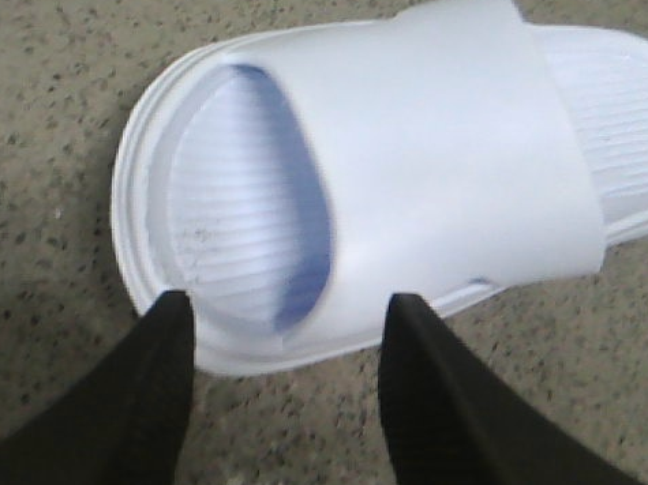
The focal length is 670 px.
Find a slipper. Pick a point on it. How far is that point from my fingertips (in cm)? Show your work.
Where the fingertips would meet: pixel (291, 339), depth ≈ 11.6 cm
Slipper: pixel (459, 151), depth ≈ 17.8 cm
Forward = object depth − fingertip depth = 17.8 − 11.6 = 6.2 cm
Right of the fingertips ≈ 4.4 cm
Down from the fingertips ≈ -3.2 cm
Total distance = √(forward² + right² + down²) = √(6.2² + 4.4² + (-3.2)²) = 8.2 cm
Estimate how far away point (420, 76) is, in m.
0.18
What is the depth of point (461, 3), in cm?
20.3
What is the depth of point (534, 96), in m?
0.19
